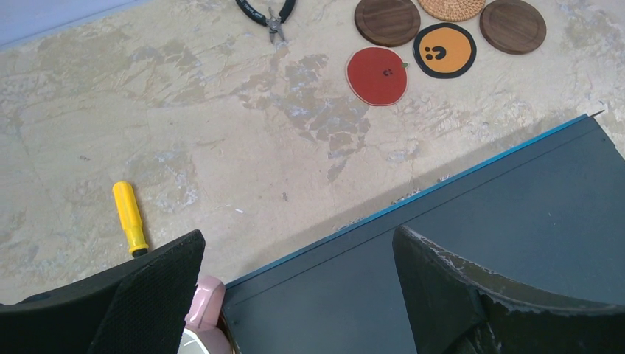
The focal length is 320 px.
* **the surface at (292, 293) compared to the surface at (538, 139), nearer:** surface at (292, 293)
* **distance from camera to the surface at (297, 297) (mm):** 290
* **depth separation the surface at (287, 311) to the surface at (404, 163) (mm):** 89
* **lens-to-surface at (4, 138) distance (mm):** 369
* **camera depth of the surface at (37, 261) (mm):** 332
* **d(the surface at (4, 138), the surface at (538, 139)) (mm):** 610
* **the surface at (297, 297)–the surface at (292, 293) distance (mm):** 6
